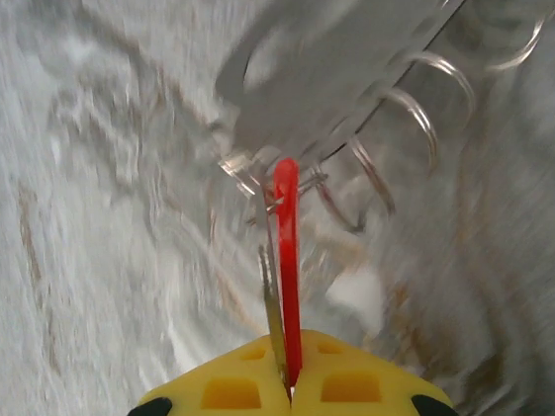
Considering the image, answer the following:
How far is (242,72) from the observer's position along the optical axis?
0.17 metres

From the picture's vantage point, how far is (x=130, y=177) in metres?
0.19

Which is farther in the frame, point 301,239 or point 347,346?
point 301,239

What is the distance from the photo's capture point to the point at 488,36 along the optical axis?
117 mm

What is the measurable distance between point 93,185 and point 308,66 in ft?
0.43

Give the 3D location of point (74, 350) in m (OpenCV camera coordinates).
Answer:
(-0.100, 0.071, 0.192)

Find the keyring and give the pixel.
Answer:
(363,99)

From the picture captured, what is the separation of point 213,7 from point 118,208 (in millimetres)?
108

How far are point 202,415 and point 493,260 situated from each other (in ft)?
0.29

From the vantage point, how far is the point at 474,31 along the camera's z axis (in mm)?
120

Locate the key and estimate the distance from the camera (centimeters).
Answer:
[287,257], 5.7 centimeters

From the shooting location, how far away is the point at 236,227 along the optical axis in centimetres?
15.4

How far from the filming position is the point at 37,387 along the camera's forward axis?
20.2 cm

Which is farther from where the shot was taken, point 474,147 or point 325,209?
point 325,209

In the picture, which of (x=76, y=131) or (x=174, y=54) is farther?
(x=76, y=131)

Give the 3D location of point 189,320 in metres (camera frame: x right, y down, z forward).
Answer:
(-0.036, 0.046, 0.158)

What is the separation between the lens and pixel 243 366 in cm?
7.5

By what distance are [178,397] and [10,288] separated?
8.64 inches

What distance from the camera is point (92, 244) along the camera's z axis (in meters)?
0.20
